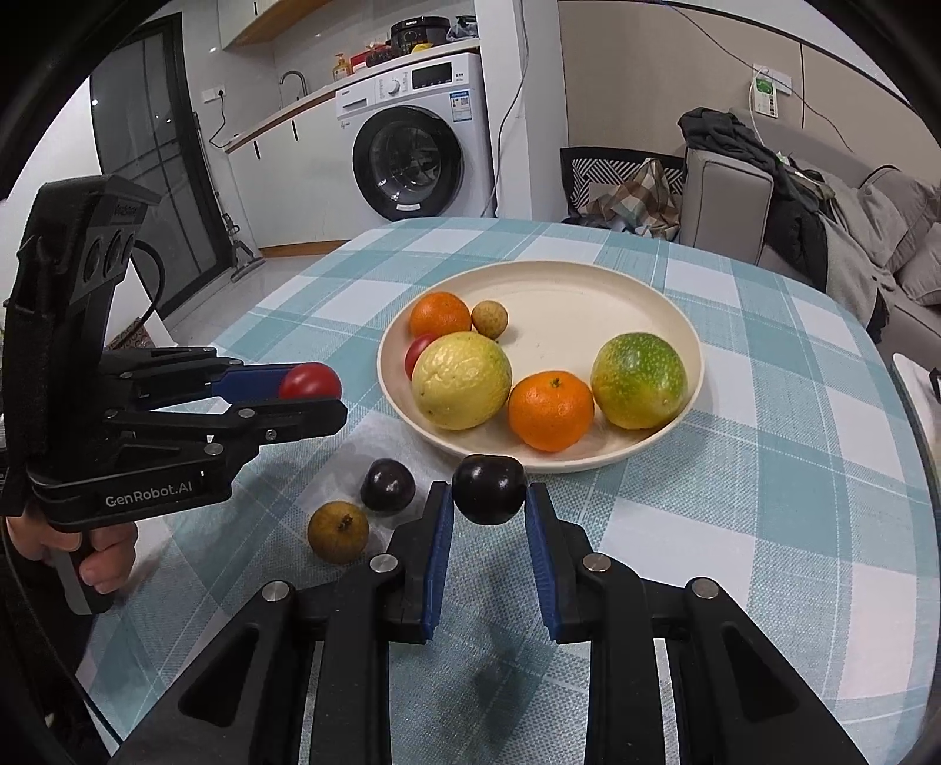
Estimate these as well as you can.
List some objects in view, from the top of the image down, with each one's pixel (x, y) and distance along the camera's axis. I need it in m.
- white washing machine: [416, 136]; 1.127 m
- gray sofa: [726, 201]; 0.597 m
- plaid blanket: [643, 205]; 1.162 m
- beige round plate: [561, 314]; 0.253 m

